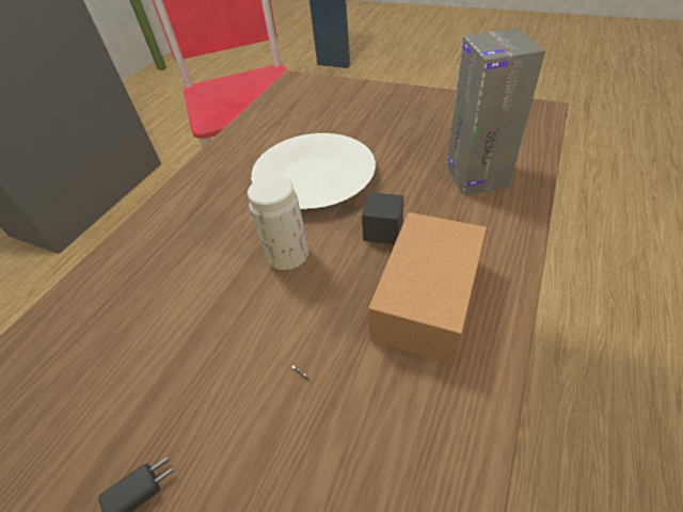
**does the plate at [319, 168] sit further than 30 centimetres away from the lens**
Yes

**Give me the range from the camera to the box at [427, 287]. I need it in centimetres. Use a full sentence.**
The box at [427, 287] appears at a camera distance of 46.1 centimetres.

**How far is the spot at [292, 297] away from the charger at [133, 489] (centimetres)? Use a full sentence.**
A string stretched from the spot at [292, 297] to the charger at [133, 489] would measure 26.3 centimetres.

**At what distance from the camera does the charger at [133, 489] appear (centimetres)? Use a full sentence.**
Relative to the camera, the charger at [133, 489] sits at a depth of 39.3 centimetres.

**Which is at a greater distance from the camera, the spot at [299, 372] or the spot at [446, 85]? Use a full sentence.**
Looking at the spot at [299, 372] and the spot at [446, 85], the one further back is the spot at [446, 85].

**From this vantage point, how far off is the spot at [218, 110] (centimetres)? Use a full sentence.**
The image puts the spot at [218, 110] at a depth of 157.3 centimetres.

